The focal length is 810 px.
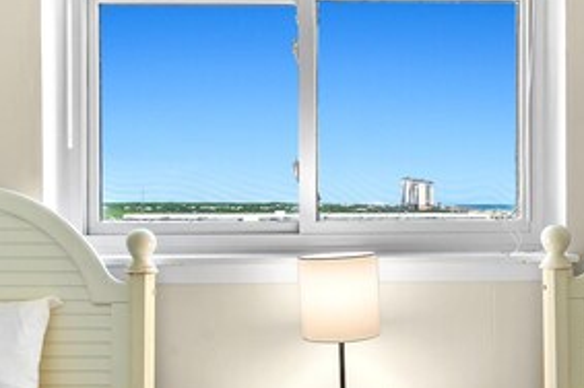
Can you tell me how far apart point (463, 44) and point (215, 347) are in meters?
1.12

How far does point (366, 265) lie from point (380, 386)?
0.41 meters

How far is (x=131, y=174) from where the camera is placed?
2.42 meters

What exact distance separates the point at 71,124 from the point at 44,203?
255 mm

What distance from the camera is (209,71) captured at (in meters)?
2.40

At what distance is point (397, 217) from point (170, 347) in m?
0.73

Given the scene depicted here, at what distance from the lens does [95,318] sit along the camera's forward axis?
84.1 inches

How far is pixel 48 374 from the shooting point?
84.2 inches

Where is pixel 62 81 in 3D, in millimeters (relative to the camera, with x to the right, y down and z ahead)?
(-646, -321, 2347)

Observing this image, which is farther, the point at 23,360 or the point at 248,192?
the point at 248,192

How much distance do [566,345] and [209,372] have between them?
946mm

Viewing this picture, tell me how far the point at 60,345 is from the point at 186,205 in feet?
1.74

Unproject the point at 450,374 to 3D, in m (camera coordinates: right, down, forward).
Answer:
(0.43, 0.49, 2.21)

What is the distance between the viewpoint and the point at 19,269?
2.16m

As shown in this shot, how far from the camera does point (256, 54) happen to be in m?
2.39

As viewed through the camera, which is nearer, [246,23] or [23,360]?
[23,360]

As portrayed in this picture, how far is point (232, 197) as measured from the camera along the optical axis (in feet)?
7.89

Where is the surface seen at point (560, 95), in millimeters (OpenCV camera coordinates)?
(759, -277, 2247)

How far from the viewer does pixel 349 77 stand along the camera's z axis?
237cm

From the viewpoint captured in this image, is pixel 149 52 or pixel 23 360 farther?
pixel 149 52

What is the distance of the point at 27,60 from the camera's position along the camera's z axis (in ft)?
7.34
